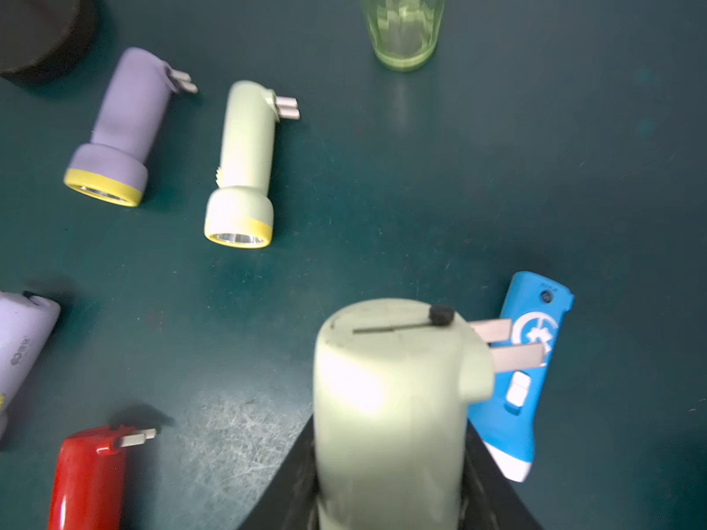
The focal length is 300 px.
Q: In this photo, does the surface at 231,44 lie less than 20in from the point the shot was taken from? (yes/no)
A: yes
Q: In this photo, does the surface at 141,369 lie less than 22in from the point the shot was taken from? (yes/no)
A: yes
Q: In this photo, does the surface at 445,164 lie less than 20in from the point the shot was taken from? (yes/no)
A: yes
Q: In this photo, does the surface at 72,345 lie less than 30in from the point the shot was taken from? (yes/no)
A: yes
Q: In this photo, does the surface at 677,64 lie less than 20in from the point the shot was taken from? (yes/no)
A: yes
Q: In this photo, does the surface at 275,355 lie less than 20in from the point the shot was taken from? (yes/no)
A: yes
